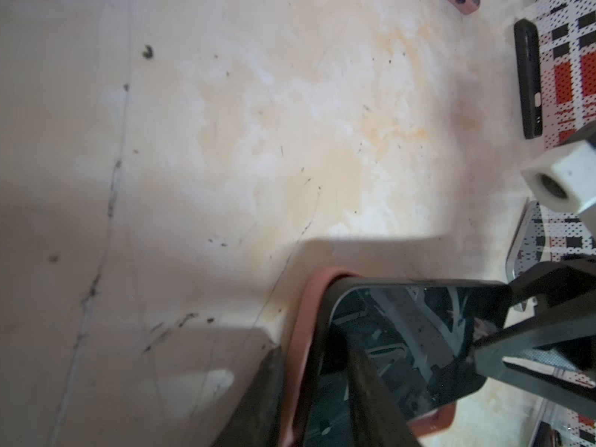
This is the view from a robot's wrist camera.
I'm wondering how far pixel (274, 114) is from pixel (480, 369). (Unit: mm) 173 millimeters.
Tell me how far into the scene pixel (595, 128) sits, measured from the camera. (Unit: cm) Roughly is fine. 12 centimeters.
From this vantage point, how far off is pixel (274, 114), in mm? 101 millimeters.
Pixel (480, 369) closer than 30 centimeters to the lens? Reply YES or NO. YES.
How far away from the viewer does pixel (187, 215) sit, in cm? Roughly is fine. 8 centimeters.
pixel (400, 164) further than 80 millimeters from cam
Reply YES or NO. YES.
